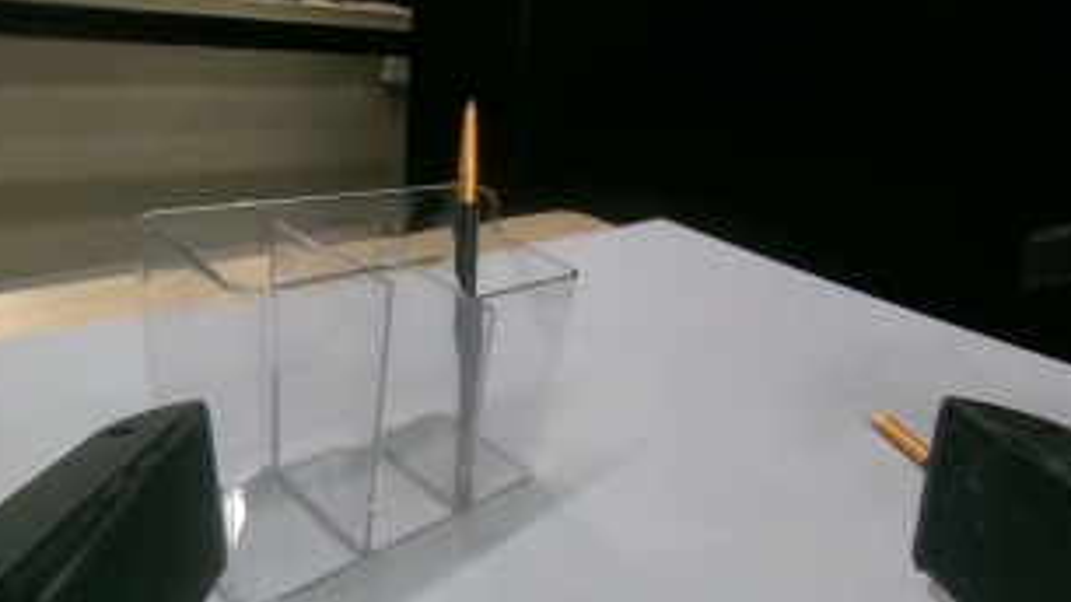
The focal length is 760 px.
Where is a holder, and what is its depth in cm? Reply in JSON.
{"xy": [372, 376], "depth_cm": 20.5}
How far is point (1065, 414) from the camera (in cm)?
42.0
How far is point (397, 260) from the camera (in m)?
0.266
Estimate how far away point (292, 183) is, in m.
1.769
